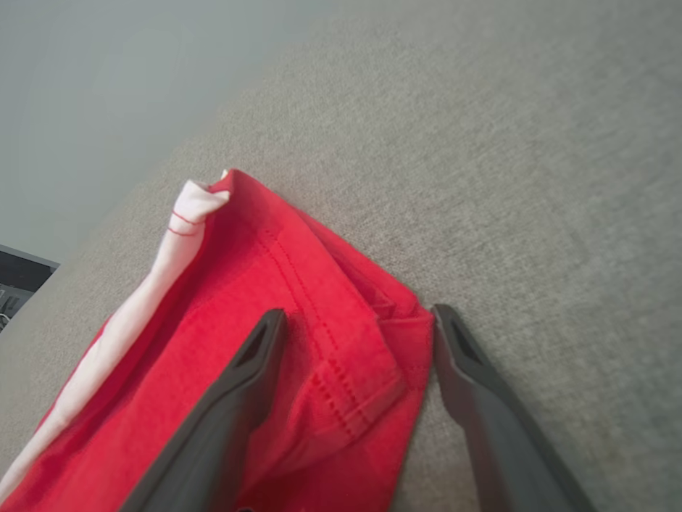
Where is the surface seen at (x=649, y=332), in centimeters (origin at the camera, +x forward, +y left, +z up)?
(5.8, -5.3, -1.3)

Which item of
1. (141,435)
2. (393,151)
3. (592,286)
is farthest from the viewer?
(141,435)

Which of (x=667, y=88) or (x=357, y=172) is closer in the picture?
(x=667, y=88)

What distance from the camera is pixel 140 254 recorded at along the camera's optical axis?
193 mm

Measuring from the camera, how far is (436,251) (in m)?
0.087

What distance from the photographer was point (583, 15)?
8.8cm

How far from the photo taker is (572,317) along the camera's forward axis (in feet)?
0.214

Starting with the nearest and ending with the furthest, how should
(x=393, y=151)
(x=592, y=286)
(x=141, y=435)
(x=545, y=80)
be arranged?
(x=592, y=286) < (x=545, y=80) < (x=393, y=151) < (x=141, y=435)

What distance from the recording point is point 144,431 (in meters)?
0.132

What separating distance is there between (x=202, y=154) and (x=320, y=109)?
82 millimetres

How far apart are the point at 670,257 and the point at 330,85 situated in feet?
0.401

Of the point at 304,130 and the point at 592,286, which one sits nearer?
the point at 592,286

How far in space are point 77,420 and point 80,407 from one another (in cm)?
1.1

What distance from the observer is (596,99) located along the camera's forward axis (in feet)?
0.255

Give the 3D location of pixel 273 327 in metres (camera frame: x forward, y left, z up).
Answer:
(0.098, 0.019, -0.020)

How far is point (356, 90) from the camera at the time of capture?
13.1 cm

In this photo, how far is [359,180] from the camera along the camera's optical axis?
4.41 inches

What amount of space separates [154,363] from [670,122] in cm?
17.5

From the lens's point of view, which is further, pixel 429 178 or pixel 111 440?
pixel 111 440

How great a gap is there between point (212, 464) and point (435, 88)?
110mm

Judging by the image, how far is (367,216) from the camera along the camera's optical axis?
105 millimetres

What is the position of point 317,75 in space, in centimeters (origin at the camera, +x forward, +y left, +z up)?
(15.3, 1.0, 7.3)

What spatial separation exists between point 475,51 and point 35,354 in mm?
313
